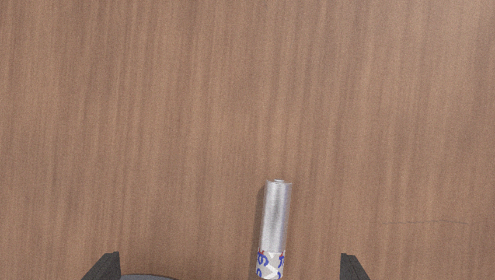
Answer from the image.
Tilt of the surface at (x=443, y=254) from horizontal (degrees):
0°
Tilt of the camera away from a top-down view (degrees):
10°
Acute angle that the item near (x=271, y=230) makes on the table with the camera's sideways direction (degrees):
84°
